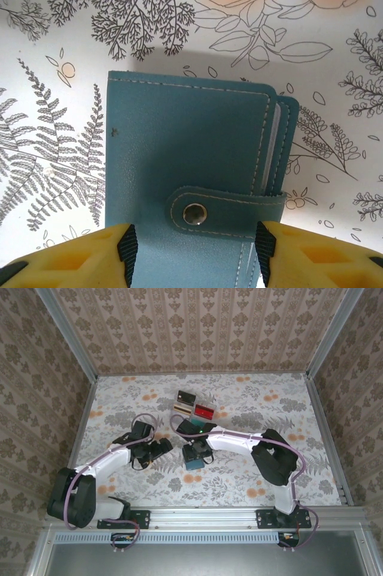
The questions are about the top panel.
Tell me how far the end effector's fingertips are from the card holder located at (191, 156). Reply in plain English.
The distance from the fingertips to the card holder located at (191, 156) is 31 millimeters.
